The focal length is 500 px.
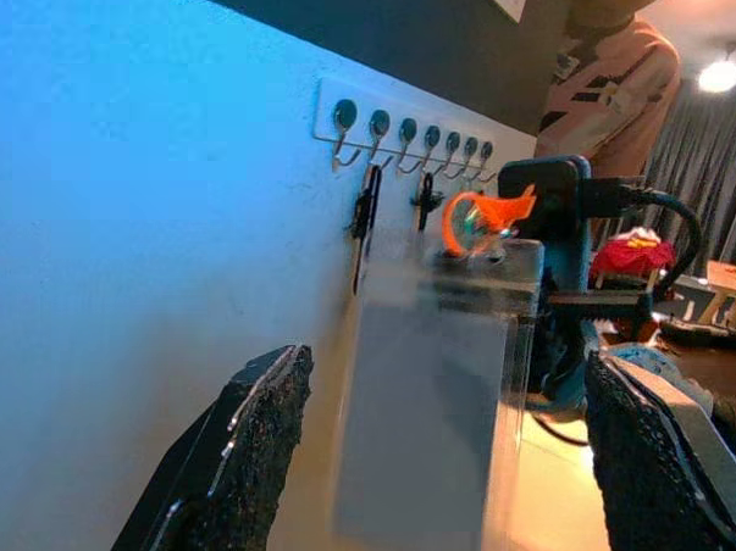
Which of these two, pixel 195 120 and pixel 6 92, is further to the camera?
pixel 195 120

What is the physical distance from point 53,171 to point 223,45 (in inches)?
4.41

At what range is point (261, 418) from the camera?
8.6cm

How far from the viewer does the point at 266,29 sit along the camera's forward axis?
11.36 inches

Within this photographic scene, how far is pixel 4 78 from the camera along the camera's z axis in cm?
19.9

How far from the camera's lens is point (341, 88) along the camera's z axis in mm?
354

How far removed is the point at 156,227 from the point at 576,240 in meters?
0.221

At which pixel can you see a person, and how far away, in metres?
(615, 57), 0.917 metres

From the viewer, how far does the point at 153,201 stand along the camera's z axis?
10.37 inches

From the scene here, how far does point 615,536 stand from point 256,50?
290 mm

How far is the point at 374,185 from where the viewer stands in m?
0.419

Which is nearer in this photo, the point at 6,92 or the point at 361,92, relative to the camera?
the point at 6,92

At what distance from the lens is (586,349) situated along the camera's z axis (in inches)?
8.34

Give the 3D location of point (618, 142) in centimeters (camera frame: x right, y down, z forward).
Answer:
(48.4, -25.9, 95.6)

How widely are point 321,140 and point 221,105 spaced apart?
89 millimetres

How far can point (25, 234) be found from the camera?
0.712 ft

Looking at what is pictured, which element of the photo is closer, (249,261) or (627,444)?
(627,444)

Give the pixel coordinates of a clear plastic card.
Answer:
(432, 401)

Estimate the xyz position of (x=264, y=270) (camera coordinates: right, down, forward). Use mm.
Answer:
(-72, -3, 346)
